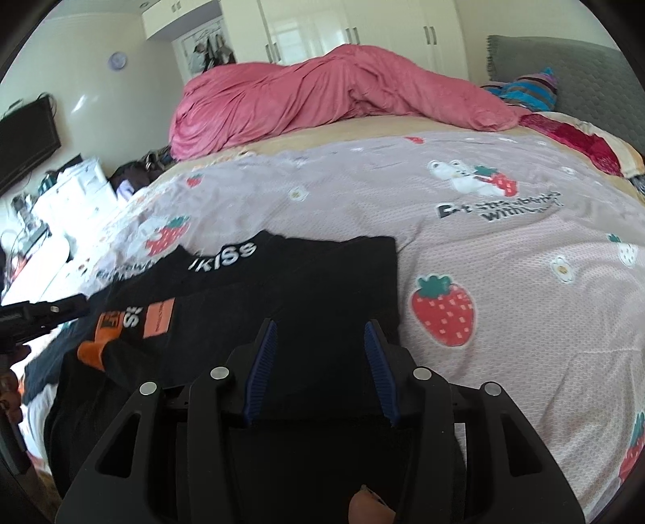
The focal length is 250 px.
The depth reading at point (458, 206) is 10.8 inches.
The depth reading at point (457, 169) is 14.0 inches.
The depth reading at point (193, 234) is 14.4 inches.
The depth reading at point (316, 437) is 4.7 inches.
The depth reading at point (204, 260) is 11.4 inches.
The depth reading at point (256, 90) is 34.1 inches.
